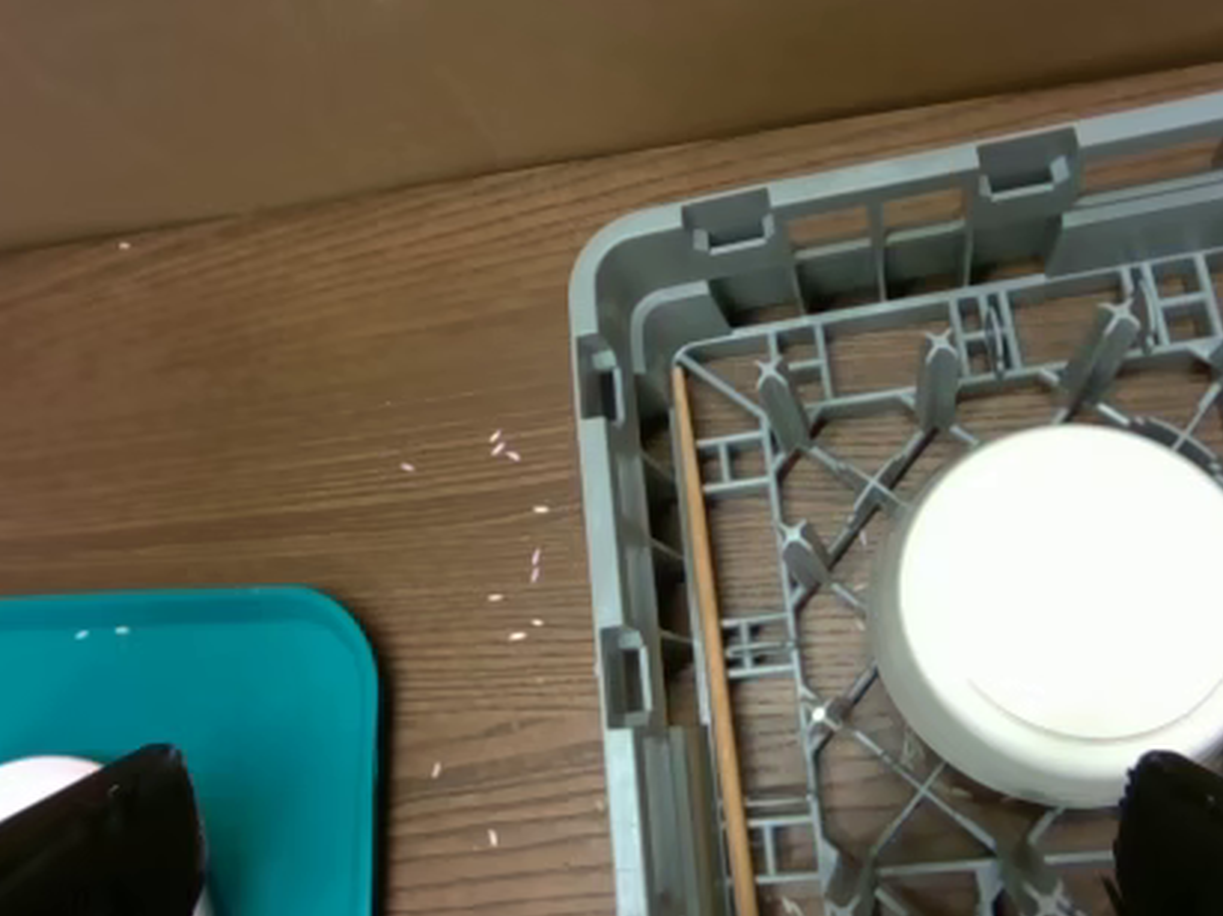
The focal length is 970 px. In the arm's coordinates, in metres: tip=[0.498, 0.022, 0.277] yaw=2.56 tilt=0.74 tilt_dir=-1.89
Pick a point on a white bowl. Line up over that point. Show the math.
White bowl: pixel (1069, 590)
Going straight down, the gripper lands at: (826, 747)
Offset right in the image ~ 0.073 m
Offset up in the image ~ 0.044 m
Image right, in the arm's axes = (cos(yaw), sin(yaw)) = (cos(2.56), sin(2.56)) = (-0.836, 0.549)
Image up, in the arm's axes = (-sin(yaw), cos(yaw)) = (-0.549, -0.836)
Move = offset right * image right + offset up * image up = 0.073 * (-0.836, 0.549) + 0.044 * (-0.549, -0.836) = (-0.085, 0.003) m
Goal = tip + move = (0.498, 0.022) + (-0.085, 0.003) = (0.413, 0.025) m
Length of the move = sqrt((-0.085)**2 + 0.003**2) = 0.085 m
Lined up before moving (within 0.02 m)? 0.085 >= 0.02, so no
